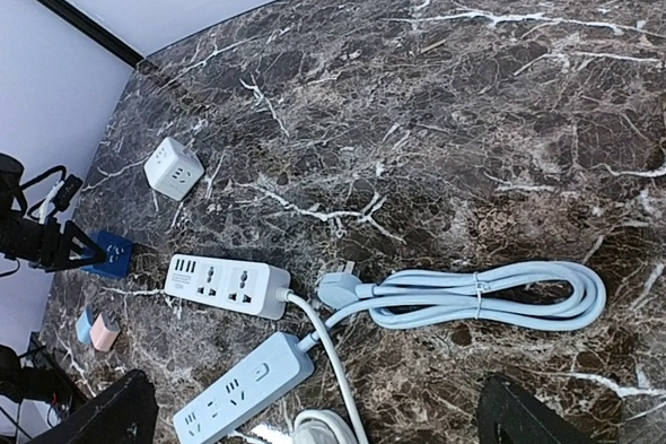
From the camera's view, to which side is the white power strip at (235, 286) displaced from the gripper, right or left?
Left.

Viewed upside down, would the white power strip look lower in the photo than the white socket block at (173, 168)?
No.

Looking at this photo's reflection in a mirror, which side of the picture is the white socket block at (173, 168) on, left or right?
Right.

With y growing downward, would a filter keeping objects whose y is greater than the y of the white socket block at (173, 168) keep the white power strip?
Yes.

